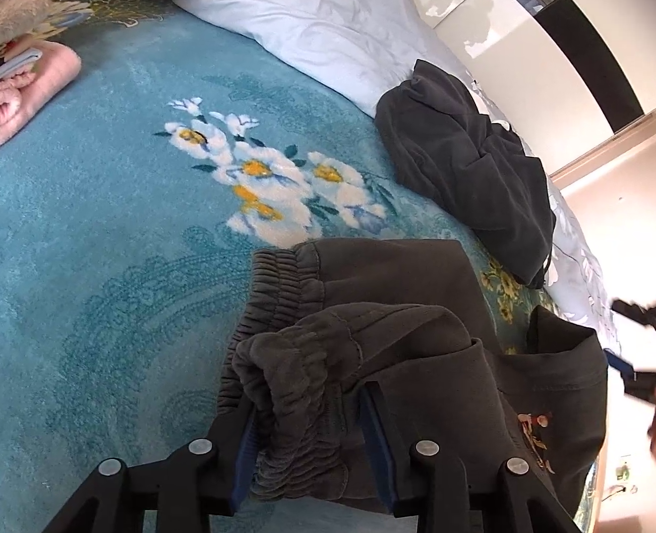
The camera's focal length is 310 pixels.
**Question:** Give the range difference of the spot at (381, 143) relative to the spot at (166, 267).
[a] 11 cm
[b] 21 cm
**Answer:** [b] 21 cm

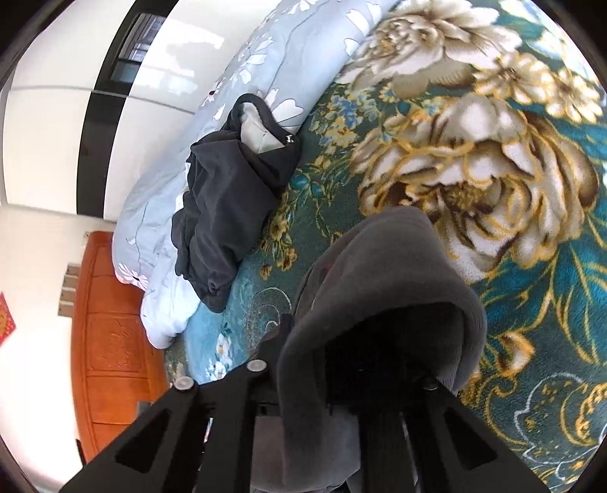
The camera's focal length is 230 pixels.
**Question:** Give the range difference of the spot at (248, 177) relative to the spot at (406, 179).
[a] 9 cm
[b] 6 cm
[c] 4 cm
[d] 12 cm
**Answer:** [d] 12 cm

